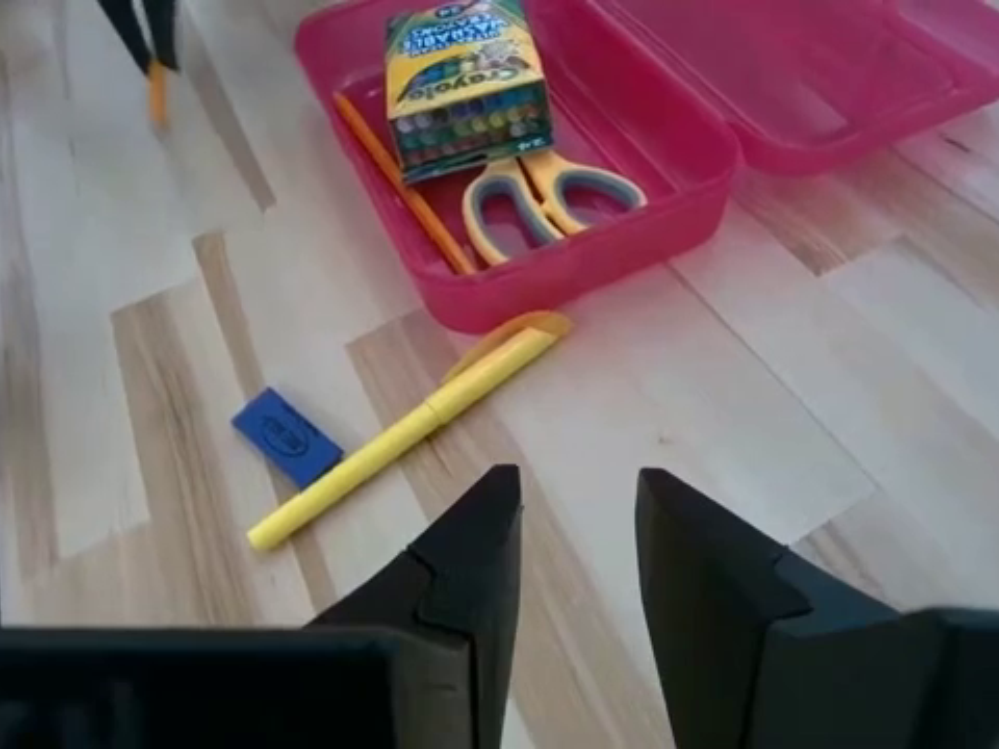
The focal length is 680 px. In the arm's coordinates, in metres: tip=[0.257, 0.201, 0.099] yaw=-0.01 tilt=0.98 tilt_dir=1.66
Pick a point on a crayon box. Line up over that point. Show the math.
Crayon box: pixel (465, 84)
Where the gripper would land: (601, 654)
Gap right in the picture: about -0.039 m
Gap up in the picture: about 0.227 m
Picture right, in the arm's axes = (cos(yaw), sin(yaw)) = (cos(-0.01), sin(-0.01)) = (1.000, -0.010)
Picture up, in the arm's axes = (-sin(yaw), cos(yaw)) = (0.010, 1.000)
Move = gap right * picture right + gap up * picture up = -0.039 * (1.000, -0.010) + 0.227 * (0.010, 1.000) = (-0.037, 0.227) m
New position = tip + move = (0.257, 0.201) + (-0.037, 0.227) = (0.220, 0.428) m
Length of the move = sqrt((-0.037)^2 + 0.227^2) = 0.230 m
Lined up to begin with (within 0.02 m)? 0.230 >= 0.02, so no
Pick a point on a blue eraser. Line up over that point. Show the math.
Blue eraser: pixel (286, 433)
Where the gripper would land: (601, 654)
Gap right in the picture: about -0.108 m
Gap up in the picture: about 0.077 m
Picture right, in the arm's axes = (cos(yaw), sin(yaw)) = (cos(-0.01), sin(-0.01)) = (1.000, -0.010)
Picture up, in the arm's axes = (-sin(yaw), cos(yaw)) = (0.010, 1.000)
Move = gap right * picture right + gap up * picture up = -0.108 * (1.000, -0.010) + 0.077 * (0.010, 1.000) = (-0.107, 0.078) m
New position = tip + move = (0.257, 0.201) + (-0.107, 0.078) = (0.150, 0.279) m
Length of the move = sqrt((-0.107)^2 + 0.078^2) = 0.132 m
Lined up to begin with (within 0.02 m)? 0.132 >= 0.02, so no
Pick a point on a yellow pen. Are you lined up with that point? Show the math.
Yellow pen: pixel (406, 425)
Where the gripper would land: (601, 654)
Gap right in the picture: about -0.063 m
Gap up in the picture: about 0.076 m
Picture right, in the arm's axes = (cos(yaw), sin(yaw)) = (cos(-0.01), sin(-0.01)) = (1.000, -0.010)
Picture up, in the arm's axes = (-sin(yaw), cos(yaw)) = (0.010, 1.000)
Move = gap right * picture right + gap up * picture up = -0.063 * (1.000, -0.010) + 0.076 * (0.010, 1.000) = (-0.062, 0.077) m
New position = tip + move = (0.257, 0.201) + (-0.062, 0.077) = (0.195, 0.278) m
Length of the move = sqrt((-0.062)^2 + 0.077^2) = 0.099 m
Lined up (within 0.02 m)? 0.099 >= 0.02, so no
